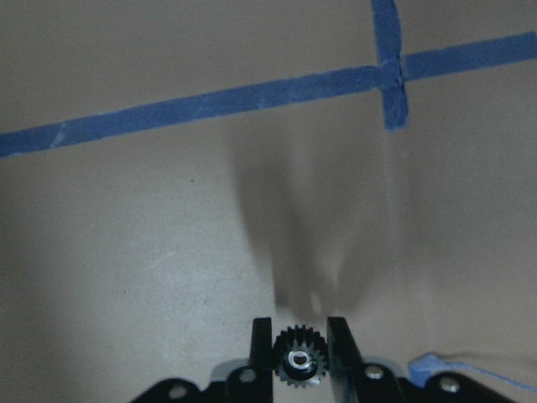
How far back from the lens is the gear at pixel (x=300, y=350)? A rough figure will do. 14cm.
